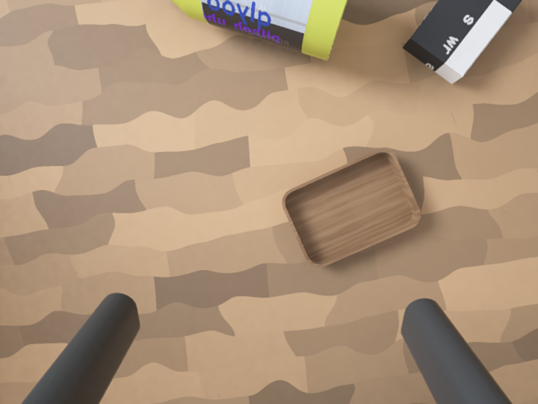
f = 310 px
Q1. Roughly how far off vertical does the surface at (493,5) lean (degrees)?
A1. approx. 90 degrees

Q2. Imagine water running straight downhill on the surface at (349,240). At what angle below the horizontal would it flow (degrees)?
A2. approx. 0 degrees

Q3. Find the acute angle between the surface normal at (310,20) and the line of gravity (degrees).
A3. approx. 49 degrees

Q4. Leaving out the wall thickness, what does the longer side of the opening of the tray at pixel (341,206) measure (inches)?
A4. approx. 2.7 inches

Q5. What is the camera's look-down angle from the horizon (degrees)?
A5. approx. 87 degrees

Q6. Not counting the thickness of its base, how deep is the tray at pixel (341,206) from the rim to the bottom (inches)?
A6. approx. 0.3 inches

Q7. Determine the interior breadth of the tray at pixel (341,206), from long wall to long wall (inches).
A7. approx. 1.8 inches

